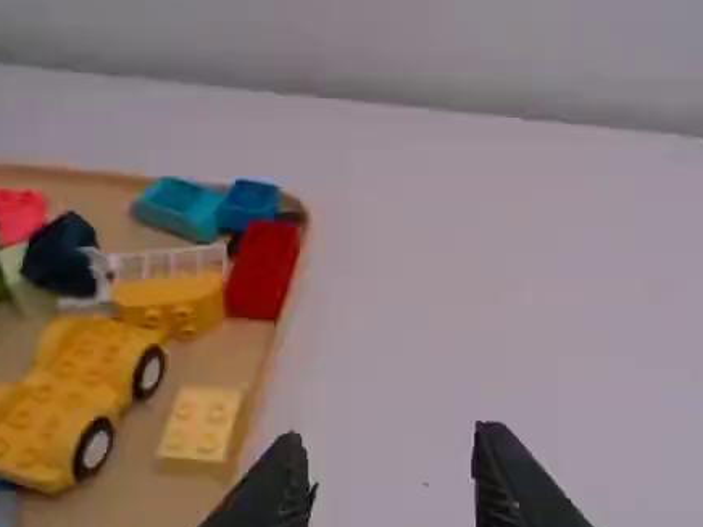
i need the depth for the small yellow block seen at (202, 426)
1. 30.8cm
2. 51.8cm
1
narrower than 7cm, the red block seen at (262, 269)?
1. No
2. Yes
2
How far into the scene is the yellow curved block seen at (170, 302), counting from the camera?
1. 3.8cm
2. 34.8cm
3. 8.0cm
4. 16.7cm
2
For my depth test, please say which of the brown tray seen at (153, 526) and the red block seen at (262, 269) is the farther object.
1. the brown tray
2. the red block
2
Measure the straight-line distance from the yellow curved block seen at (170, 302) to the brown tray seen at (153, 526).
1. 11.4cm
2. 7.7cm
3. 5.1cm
1
